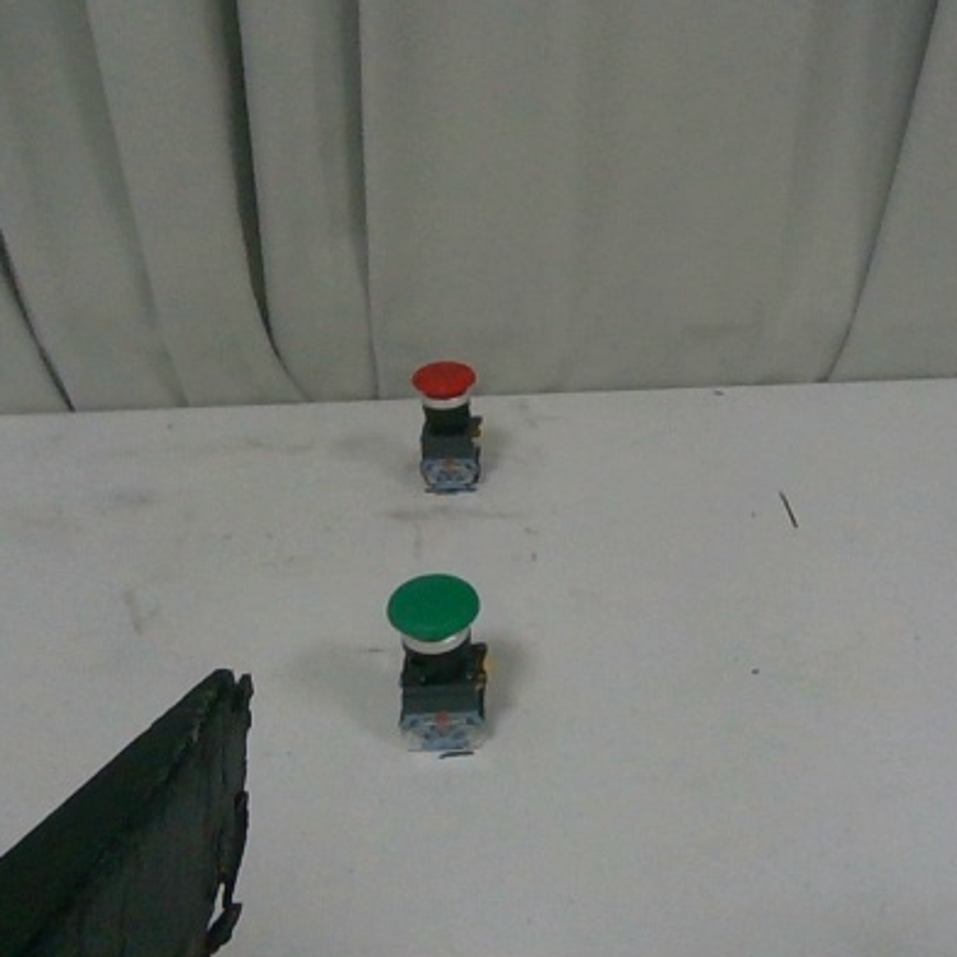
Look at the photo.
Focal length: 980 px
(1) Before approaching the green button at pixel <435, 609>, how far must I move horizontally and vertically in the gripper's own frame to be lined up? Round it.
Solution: Move the gripper 2 in to the left and 7 in down.
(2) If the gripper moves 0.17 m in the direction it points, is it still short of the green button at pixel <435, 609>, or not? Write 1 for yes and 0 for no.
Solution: 1
